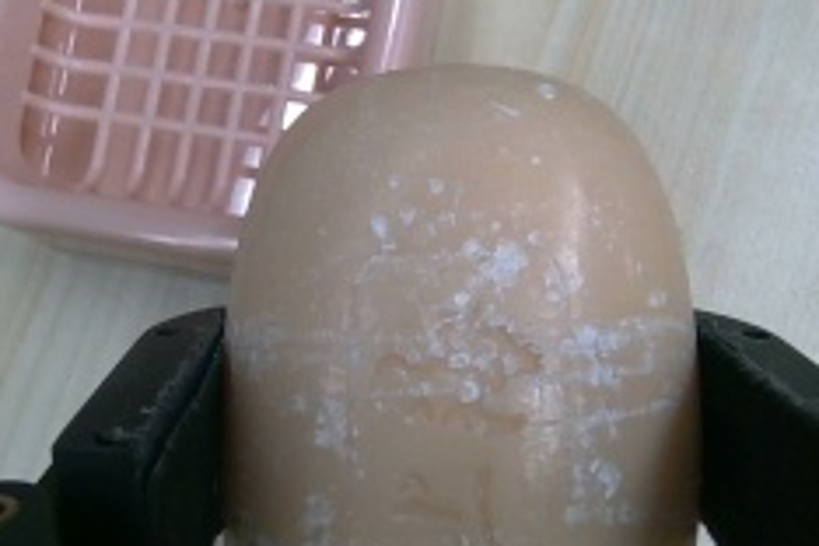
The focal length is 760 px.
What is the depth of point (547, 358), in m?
0.075
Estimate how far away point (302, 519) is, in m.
0.077
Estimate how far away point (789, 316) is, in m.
0.157
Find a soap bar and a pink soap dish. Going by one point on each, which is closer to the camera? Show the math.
Soap bar: at (463, 411), depth ≈ 7.4 cm
Pink soap dish: at (169, 15), depth ≈ 15.7 cm
Depths: 7.4 < 15.7
Closer to the camera: soap bar
